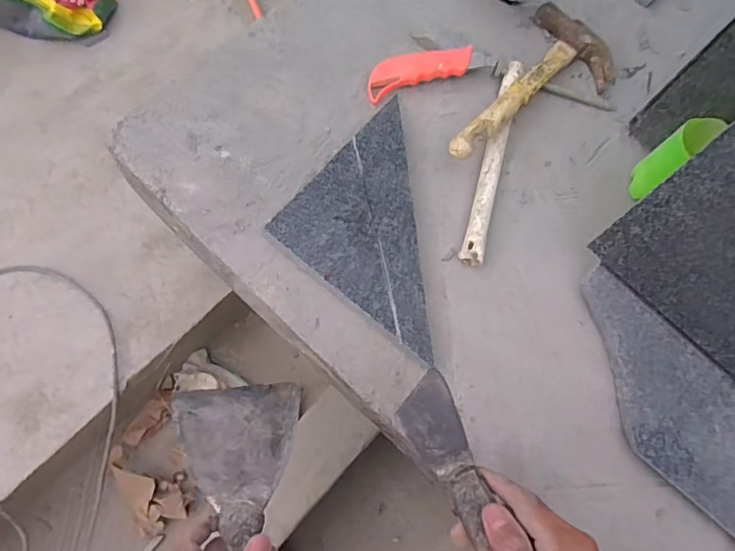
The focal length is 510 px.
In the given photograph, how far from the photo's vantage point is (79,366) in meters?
1.01

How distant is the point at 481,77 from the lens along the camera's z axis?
0.60 metres

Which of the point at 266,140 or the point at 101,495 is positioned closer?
the point at 266,140

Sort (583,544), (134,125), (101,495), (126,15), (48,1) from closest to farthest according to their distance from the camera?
(583,544) < (134,125) < (101,495) < (48,1) < (126,15)

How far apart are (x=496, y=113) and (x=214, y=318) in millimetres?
893

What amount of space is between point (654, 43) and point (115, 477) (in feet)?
4.04

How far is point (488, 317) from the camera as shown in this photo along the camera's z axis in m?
0.50

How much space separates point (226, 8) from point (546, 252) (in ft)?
4.03

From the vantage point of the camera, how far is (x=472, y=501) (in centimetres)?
35.0

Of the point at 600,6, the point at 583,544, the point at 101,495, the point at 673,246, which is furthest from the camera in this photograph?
the point at 101,495

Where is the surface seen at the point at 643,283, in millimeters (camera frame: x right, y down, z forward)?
(265, 8, 489)

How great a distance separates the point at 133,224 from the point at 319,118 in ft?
2.33

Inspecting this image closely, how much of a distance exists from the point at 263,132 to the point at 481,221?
0.25 m

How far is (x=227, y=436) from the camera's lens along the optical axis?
1.289 ft

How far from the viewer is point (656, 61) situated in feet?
2.11

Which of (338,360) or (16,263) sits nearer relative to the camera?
(338,360)

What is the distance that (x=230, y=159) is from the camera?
0.53 metres

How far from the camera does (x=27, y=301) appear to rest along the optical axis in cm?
101.8

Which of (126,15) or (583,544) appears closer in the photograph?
(583,544)

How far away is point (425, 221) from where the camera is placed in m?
0.53

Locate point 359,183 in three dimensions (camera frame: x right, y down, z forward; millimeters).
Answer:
(-8, -93, 510)

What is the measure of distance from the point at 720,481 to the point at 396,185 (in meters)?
0.40

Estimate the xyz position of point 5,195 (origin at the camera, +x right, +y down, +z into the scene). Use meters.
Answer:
(-0.803, -0.178, 1.110)
